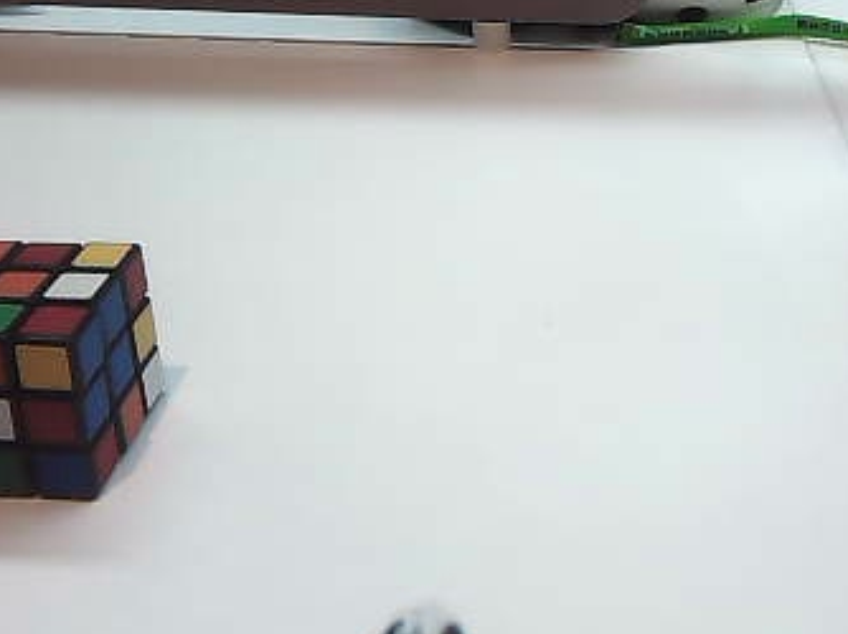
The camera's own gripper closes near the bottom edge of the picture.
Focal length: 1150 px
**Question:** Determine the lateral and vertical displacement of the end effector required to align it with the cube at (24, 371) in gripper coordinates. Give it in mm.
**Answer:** 142 millimetres to the left, 141 millimetres down

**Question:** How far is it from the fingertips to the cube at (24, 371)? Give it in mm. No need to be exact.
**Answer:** approx. 276 millimetres

